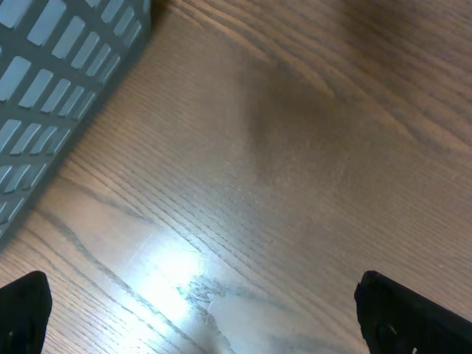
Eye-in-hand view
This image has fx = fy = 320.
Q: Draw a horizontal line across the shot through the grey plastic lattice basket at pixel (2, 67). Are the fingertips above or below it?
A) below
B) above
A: A
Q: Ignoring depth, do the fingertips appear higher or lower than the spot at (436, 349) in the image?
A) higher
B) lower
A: A
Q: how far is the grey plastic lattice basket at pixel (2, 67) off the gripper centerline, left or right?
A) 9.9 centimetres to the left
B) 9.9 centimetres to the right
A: A
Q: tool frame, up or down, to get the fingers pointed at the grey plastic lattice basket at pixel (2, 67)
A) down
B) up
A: B
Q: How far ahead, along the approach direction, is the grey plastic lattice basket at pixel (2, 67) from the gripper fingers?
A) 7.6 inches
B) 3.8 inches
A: B
